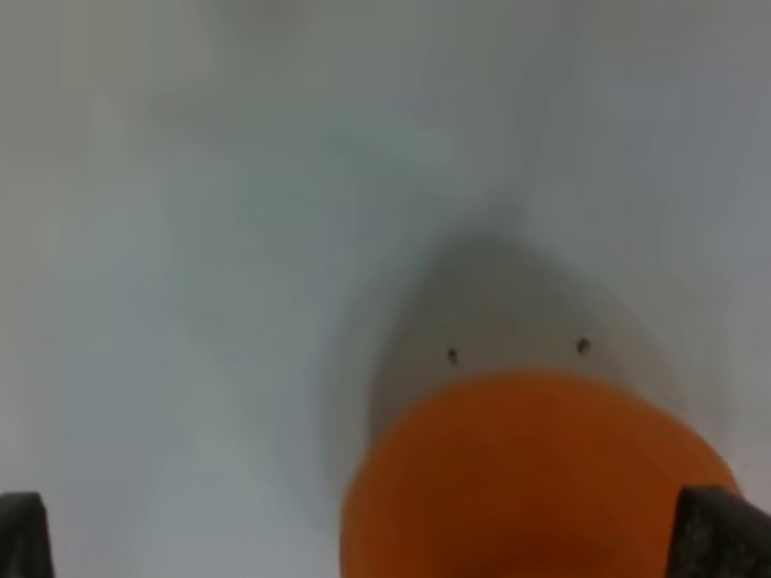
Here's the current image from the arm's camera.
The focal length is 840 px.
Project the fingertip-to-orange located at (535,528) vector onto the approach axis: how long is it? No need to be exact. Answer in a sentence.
The axial distance from the jaws to the orange located at (535,528) is 0.04 m.

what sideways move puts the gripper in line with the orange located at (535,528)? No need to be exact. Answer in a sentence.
The left-right offset of the orange located at (535,528) with respect to the end effector is 0.04 m right.

